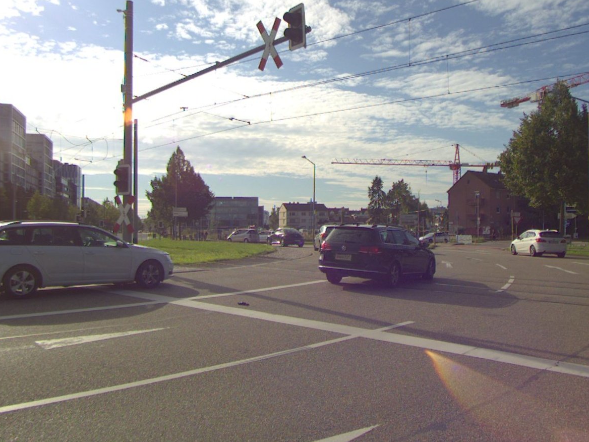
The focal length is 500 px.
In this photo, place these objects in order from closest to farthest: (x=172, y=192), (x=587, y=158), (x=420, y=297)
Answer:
1. (x=420, y=297)
2. (x=587, y=158)
3. (x=172, y=192)

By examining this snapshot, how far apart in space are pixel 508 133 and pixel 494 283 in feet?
96.8

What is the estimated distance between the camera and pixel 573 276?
49.0ft

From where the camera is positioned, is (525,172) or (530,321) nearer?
(530,321)

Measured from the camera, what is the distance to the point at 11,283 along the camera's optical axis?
9.30m

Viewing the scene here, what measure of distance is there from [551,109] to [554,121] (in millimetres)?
2096

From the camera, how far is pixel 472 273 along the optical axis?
14975 mm

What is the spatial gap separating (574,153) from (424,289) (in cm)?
2913

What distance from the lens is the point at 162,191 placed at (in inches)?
3023

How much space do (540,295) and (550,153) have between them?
27963 millimetres

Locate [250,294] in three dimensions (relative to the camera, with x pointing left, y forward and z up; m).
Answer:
(0.90, 9.95, -1.42)

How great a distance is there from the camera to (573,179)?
35082 mm

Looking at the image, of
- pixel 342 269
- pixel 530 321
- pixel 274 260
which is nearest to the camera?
pixel 530 321

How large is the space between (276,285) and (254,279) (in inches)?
50.4

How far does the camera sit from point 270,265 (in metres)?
16.3

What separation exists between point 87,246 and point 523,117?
1424 inches

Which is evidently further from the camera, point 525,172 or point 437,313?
point 525,172

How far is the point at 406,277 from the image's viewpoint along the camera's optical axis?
1360cm

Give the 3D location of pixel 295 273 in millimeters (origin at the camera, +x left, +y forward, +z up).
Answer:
(-2, 14109, -1432)

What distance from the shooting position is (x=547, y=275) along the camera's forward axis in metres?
15.0

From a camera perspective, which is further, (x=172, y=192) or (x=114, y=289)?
(x=172, y=192)

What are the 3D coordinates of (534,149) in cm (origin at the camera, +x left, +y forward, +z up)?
(-1735, 3676, 501)

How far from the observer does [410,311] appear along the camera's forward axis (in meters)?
8.46
